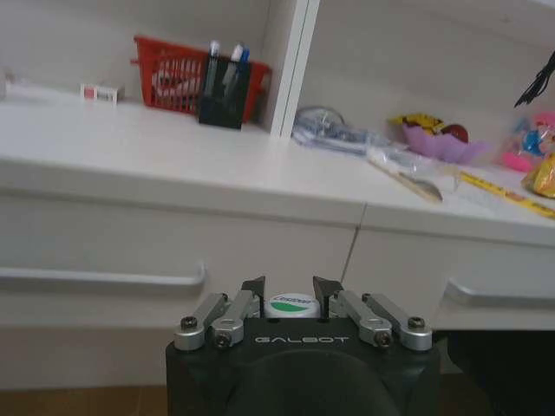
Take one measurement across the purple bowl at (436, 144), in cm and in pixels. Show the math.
Real span: about 16.2 cm
Endpoints: (406, 137), (476, 155)
Apparent span = sqrt((476 - 406)^2 + (155 - 137)^2) = 72 px
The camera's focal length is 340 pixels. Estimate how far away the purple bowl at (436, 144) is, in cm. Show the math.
Distance from the camera = focal length * real span / apparent span = 340 * 16.2 / 72 = 76.5 cm
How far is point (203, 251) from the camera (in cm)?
31.9
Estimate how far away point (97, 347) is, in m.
0.80
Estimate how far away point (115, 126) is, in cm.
41.6
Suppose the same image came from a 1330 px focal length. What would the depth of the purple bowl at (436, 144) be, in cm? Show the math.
Distance from the camera = focal length * real span / apparent span = 1330 * 16.2 / 72 = 299.2 cm
